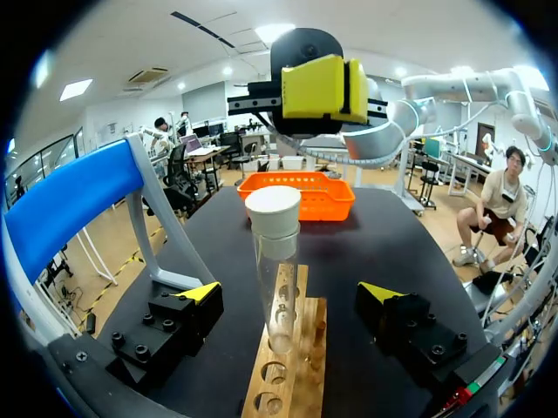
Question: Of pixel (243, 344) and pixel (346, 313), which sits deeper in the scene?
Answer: pixel (346, 313)

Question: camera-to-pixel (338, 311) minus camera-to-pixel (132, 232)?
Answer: approx. -1.619 metres

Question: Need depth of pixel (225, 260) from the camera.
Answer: approx. 0.354 metres

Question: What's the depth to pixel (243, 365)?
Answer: approx. 0.176 metres

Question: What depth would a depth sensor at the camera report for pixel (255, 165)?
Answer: approx. 3.632 metres

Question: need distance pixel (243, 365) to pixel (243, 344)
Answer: approx. 0.033 metres

